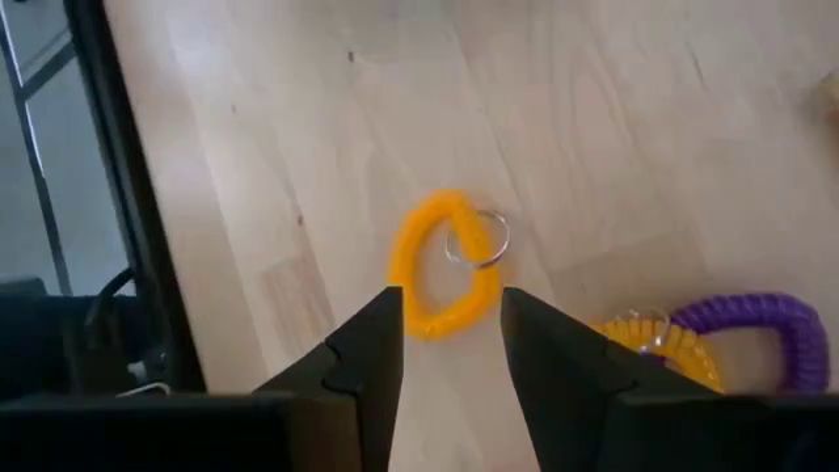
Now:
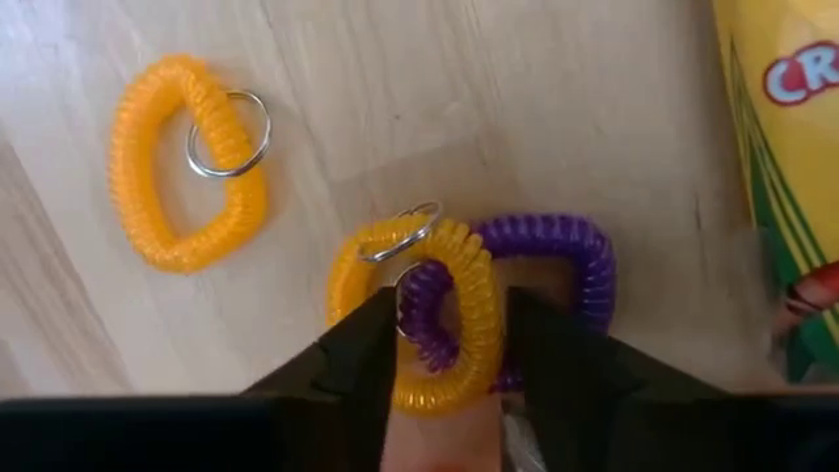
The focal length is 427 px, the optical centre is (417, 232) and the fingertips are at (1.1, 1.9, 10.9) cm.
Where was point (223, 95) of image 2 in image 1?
[475, 213]
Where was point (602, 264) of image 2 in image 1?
[813, 333]
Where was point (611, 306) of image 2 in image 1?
[827, 370]
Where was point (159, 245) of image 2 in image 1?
[413, 319]
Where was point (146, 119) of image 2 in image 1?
[416, 231]
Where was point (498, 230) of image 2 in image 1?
[708, 308]
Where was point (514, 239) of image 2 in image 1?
[725, 315]
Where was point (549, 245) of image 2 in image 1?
[760, 318]
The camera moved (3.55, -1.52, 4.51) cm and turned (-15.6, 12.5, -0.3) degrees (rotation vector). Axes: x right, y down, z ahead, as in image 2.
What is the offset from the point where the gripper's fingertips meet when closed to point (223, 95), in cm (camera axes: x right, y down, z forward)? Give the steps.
Same point in image 1: (475, 213)
Lens distortion: small
Corrected for the turn = (475, 213) rotated by (15.6, -12.5, 0.3) degrees = (382, 92)
Shift in x = 382 - 223 = 159 px
Pixels from centre = 382 - 417 = -35 px
Depth = (focal length · move right - pixels from centre · move ahead) / shift = (427 · 3.55 - (-35) · 4.51) / 159 = (1515.85 - (-157.85)) / 159 = 1673.7 / 159 = 10.5 cm
Right of the camera = (x - centre x) · depth / focal length = (223 - 417) · 10.5 / 427 = -4.8 cm
Down from the camera = (y - centre y) · depth / focal length = (95 - 232) · 10.5 / 427 = -3.4 cm
From the fingertips = (right, down, depth) - fingertips = (-4.8, -3.4, 10.5) - (1.1, 1.9, 10.9) = (-5.9, -5.3, -0.4) cm
Is that point where the fingertips would close? no
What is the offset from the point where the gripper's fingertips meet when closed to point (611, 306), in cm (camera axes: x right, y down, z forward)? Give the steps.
Same point in image 1: (827, 370)
Lens distortion: small
Corrected for the turn = (827, 370) rotated by (15.6, -12.5, 0.3) degrees = (664, 239)
Shift in y = 239 - 306 = -67 px
Pixels from centre = 239 - 232 = 7 px
Depth = (focal length · move down - pixels from centre · move ahead) / shift = (427 · (-1.52) - 7 · 4.51) / (-67) = (-649.04 - 31.57) / (-67) = -680.61 / (-67) = 10.2 cm
Right of the camera = (x - centre x) · depth / focal length = (611 - 417) · 10.2 / 427 = 4.6 cm
Down from the camera = (y - centre y) · depth / focal length = (306 - 232) · 10.2 / 427 = 1.8 cm
From the fingertips = (right, down, depth) - fingertips = (4.6, 1.8, 10.2) - (1.1, 1.9, 10.9) = (3.5, -0.1, -0.7) cm
Is that point where the fingertips would close? maybe
